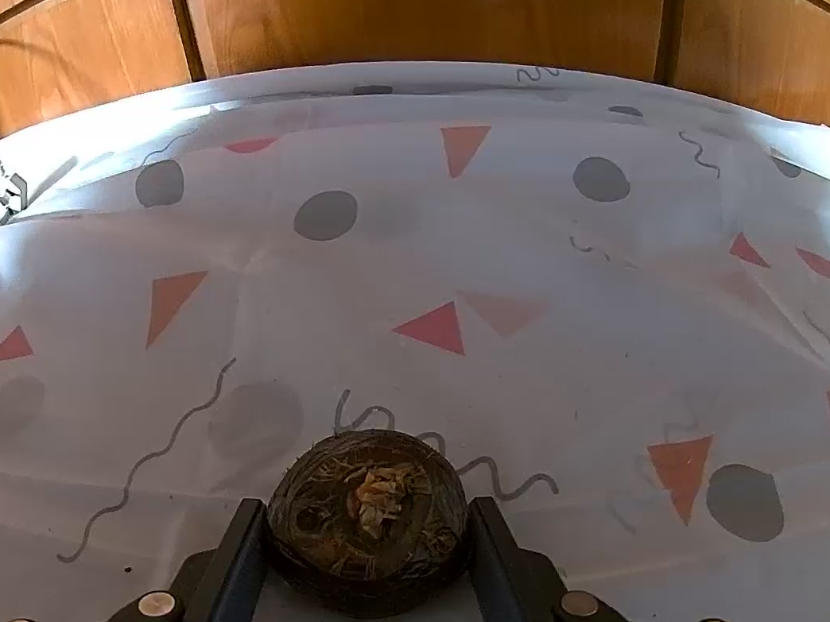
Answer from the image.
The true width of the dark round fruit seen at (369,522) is 4.5 cm.
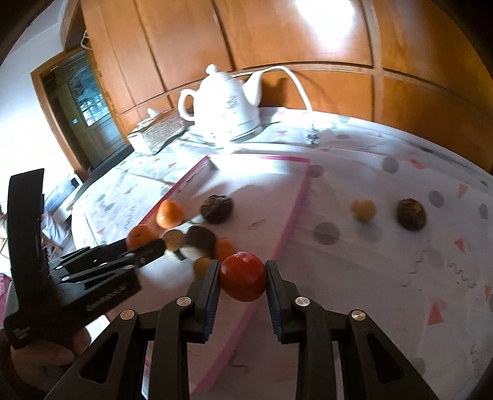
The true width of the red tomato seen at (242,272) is 2.7 cm.
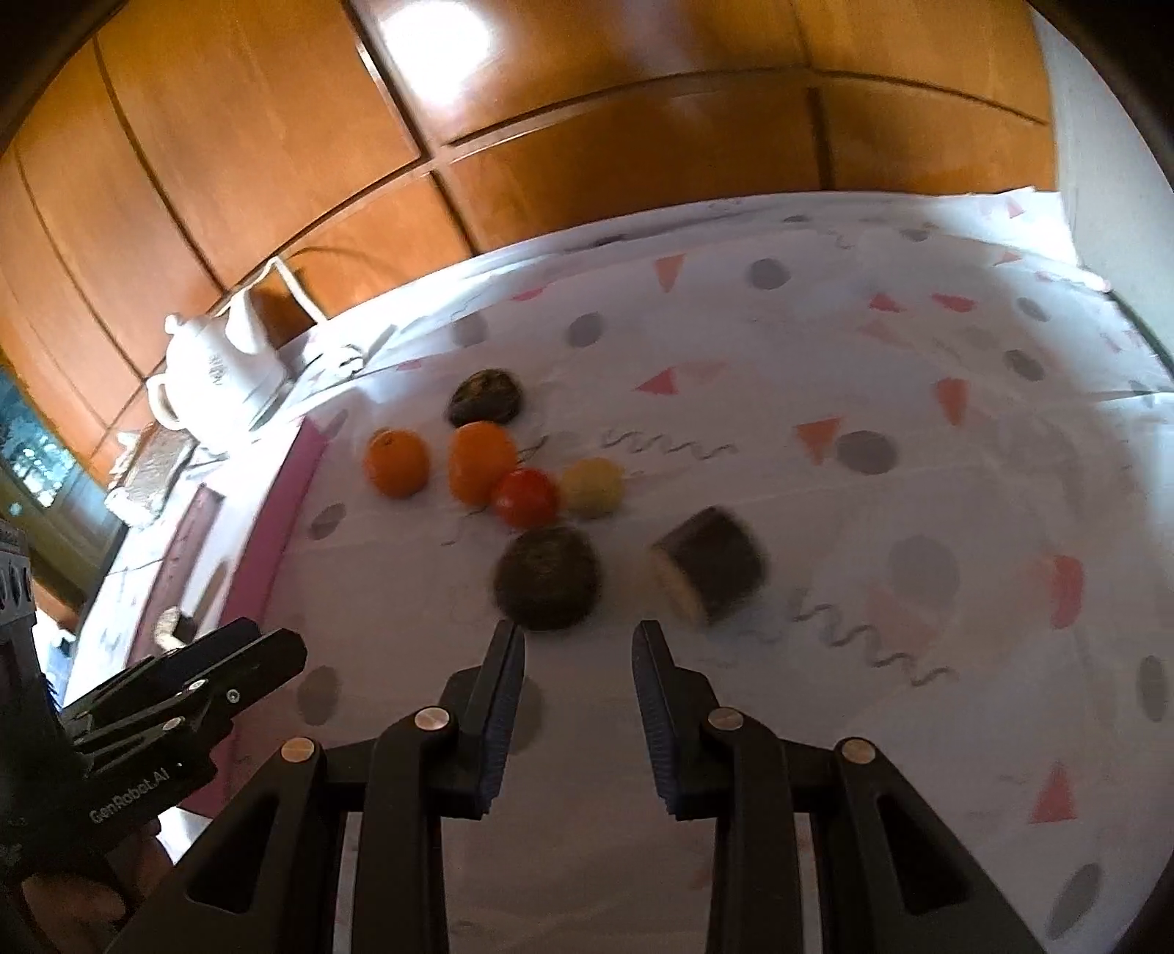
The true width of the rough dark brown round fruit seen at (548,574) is 4.1 cm.
